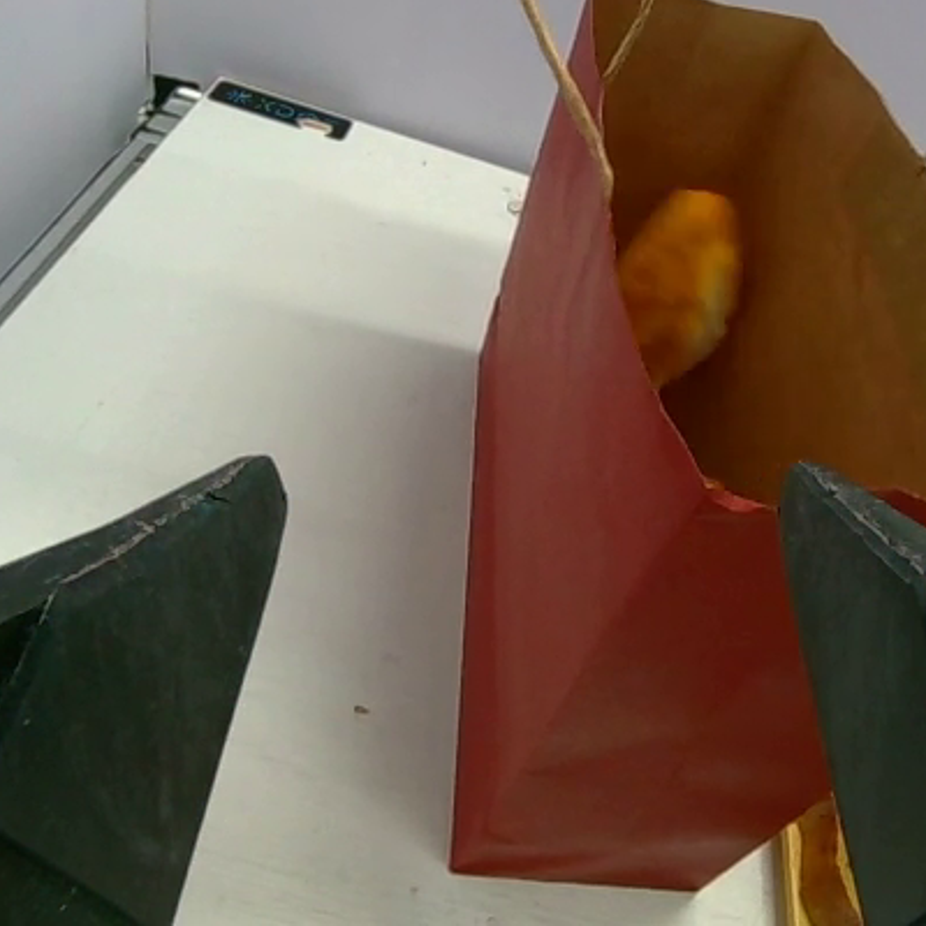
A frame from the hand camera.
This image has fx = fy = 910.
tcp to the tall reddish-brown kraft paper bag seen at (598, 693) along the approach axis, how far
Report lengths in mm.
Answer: 16 millimetres
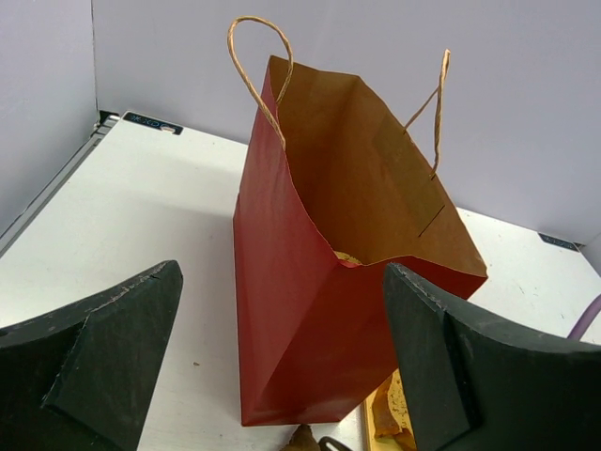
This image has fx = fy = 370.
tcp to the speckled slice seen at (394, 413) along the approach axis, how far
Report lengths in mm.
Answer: 19 millimetres
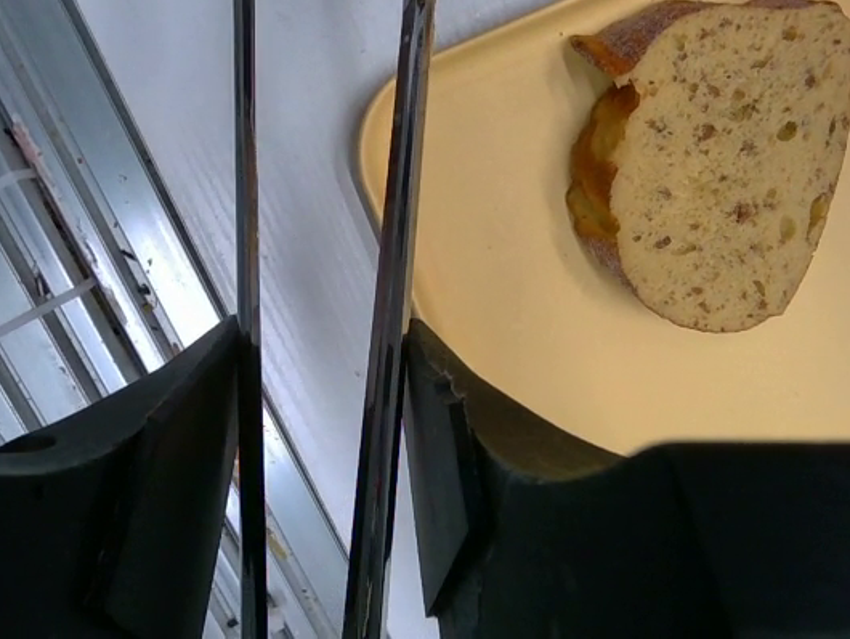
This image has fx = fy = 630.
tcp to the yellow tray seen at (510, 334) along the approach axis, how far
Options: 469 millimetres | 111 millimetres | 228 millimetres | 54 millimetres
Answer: 54 millimetres
